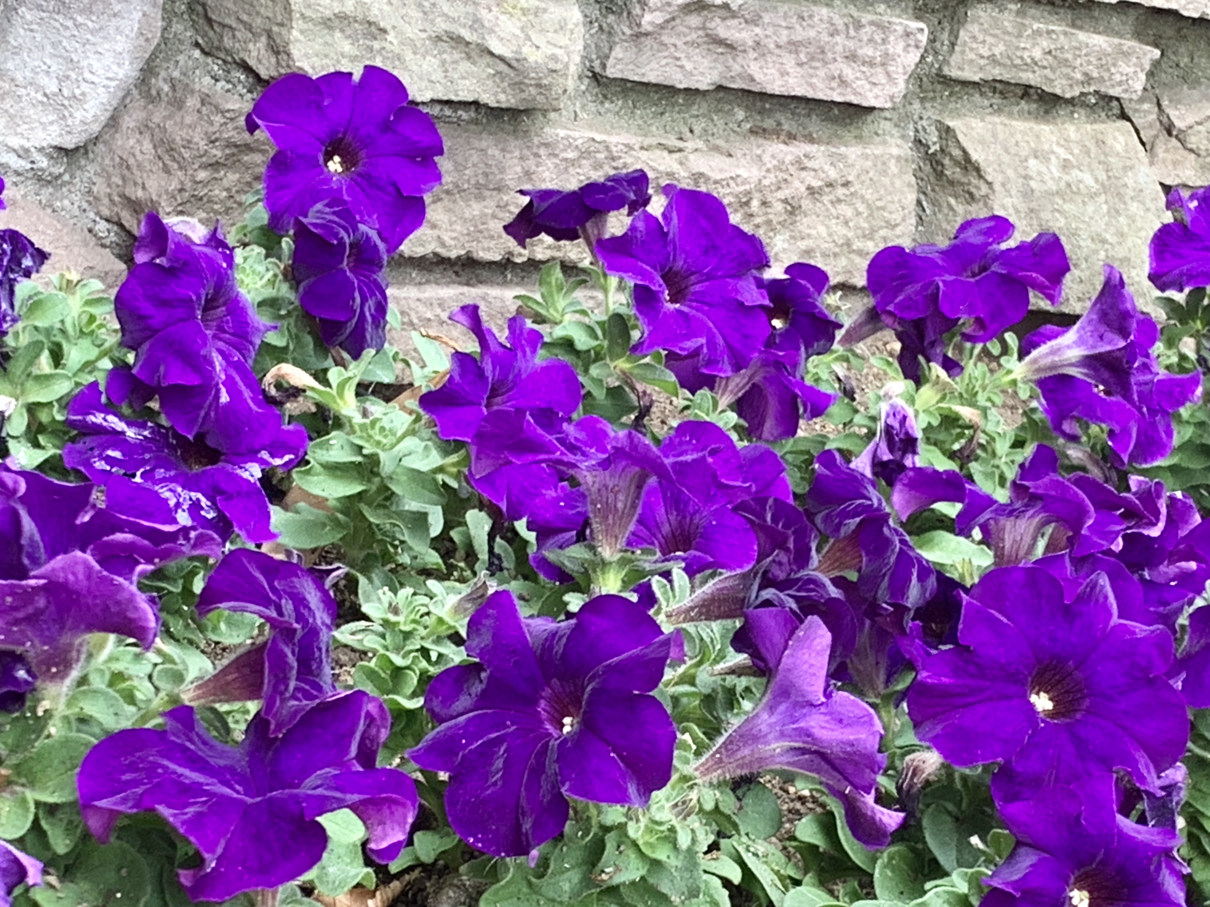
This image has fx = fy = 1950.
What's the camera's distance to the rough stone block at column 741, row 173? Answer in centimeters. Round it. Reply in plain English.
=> The rough stone block at column 741, row 173 is at a depth of 96 cm.
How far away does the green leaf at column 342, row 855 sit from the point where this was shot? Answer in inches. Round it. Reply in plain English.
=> From the lens, the green leaf at column 342, row 855 is about 19 in away.
